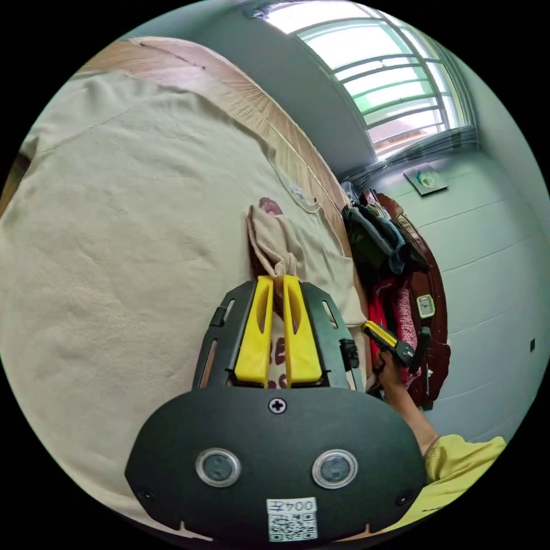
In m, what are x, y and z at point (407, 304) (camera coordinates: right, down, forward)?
(0.821, 0.156, 0.817)

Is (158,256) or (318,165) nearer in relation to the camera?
(158,256)

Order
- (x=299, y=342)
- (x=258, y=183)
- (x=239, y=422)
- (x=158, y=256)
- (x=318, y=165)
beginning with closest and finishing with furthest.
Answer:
(x=239, y=422), (x=299, y=342), (x=158, y=256), (x=258, y=183), (x=318, y=165)

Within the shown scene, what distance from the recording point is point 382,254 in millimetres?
807

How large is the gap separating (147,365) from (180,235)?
0.109m

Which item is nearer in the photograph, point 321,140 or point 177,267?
point 177,267

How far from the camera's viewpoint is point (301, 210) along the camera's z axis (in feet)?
1.239

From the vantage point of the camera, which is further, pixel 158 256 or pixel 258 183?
pixel 258 183

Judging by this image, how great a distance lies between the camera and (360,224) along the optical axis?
76.6 cm

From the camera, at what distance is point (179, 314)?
0.367 feet

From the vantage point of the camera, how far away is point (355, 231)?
0.782 m

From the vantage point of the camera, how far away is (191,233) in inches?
5.43

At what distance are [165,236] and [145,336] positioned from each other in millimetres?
81

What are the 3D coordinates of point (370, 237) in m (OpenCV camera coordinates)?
(0.503, -0.226, 0.769)

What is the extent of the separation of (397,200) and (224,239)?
8.007ft

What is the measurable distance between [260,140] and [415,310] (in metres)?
1.565

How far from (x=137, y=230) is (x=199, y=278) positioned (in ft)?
0.222

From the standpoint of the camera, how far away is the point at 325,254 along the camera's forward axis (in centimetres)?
40.4

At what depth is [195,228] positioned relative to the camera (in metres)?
0.143

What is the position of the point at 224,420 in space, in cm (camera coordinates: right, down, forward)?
(-1.7, 4.7, 4.0)

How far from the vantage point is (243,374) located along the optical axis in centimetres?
6.2

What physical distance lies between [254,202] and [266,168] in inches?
5.24

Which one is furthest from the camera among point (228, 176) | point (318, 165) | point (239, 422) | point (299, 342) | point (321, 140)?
point (321, 140)
